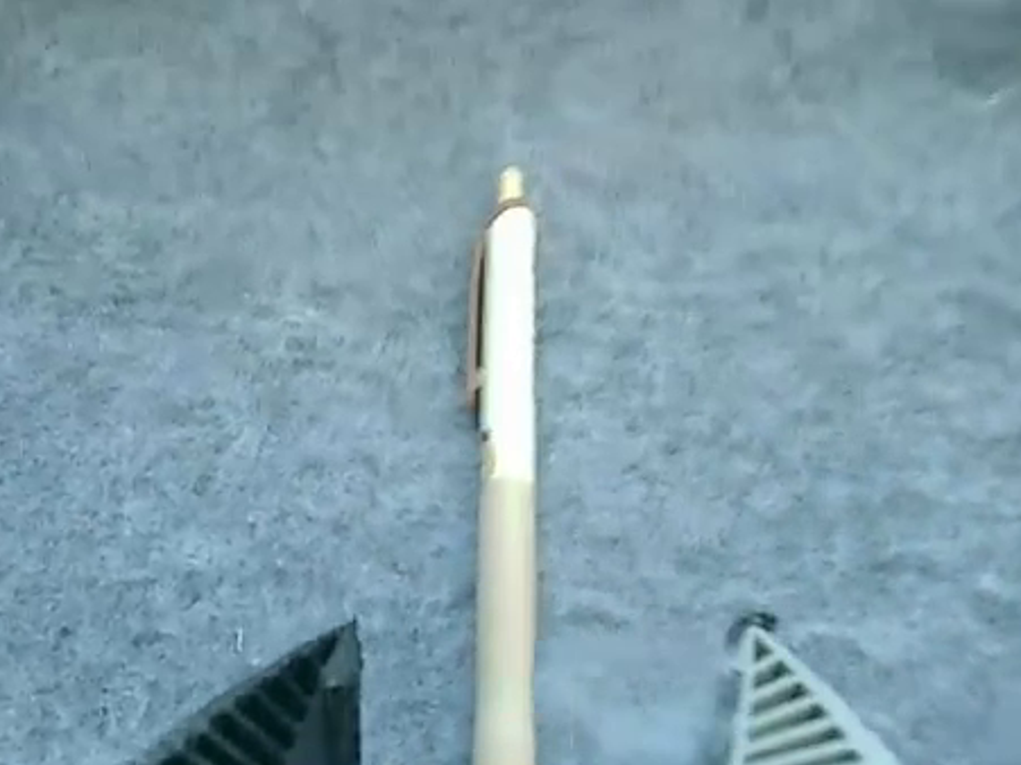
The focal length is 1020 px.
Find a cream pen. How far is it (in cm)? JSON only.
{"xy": [508, 521], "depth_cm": 18.8}
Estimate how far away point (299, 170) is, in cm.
24.4
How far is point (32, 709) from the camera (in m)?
0.20
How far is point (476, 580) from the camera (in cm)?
18.9
